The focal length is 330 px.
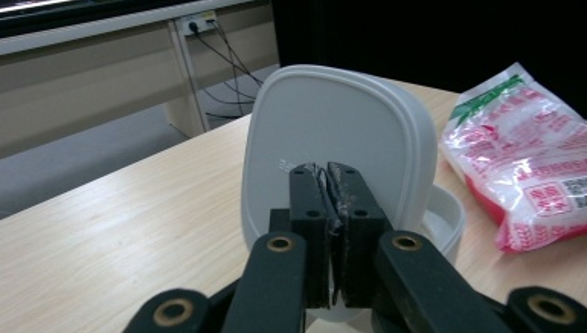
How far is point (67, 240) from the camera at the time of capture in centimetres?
39.6

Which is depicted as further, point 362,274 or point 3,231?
point 3,231

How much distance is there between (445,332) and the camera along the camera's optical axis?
0.048 metres

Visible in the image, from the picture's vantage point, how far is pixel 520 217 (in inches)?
9.05

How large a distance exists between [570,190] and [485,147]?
0.080 meters

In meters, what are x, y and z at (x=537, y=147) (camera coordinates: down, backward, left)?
(-0.016, -0.265, -0.198)

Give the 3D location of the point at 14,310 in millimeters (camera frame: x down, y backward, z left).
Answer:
(137, -315, 266)

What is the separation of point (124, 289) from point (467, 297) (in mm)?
324

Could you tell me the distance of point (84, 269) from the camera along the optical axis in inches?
13.47

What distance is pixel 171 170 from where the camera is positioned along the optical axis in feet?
1.602

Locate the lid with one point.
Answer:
(339, 127)

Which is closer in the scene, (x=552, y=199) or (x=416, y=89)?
(x=552, y=199)

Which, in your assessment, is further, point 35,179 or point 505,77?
point 35,179

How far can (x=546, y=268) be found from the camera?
0.225 metres

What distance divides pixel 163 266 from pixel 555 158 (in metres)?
0.347

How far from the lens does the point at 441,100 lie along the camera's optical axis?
1.559 ft

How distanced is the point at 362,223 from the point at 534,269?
0.722 feet

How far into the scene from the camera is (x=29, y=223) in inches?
17.80
